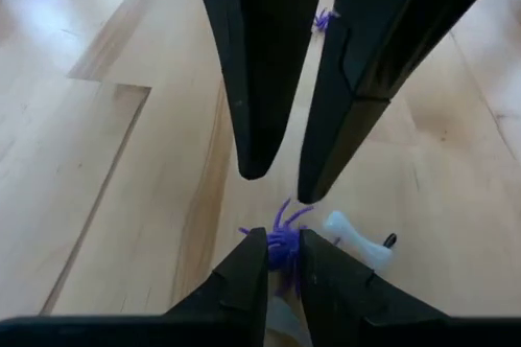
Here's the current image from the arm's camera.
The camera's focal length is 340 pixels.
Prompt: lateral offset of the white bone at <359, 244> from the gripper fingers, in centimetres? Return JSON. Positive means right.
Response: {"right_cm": 2.7}

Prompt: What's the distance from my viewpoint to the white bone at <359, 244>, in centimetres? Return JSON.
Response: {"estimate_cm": 11.7}

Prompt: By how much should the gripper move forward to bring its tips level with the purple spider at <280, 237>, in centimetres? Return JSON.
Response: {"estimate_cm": 0.6}

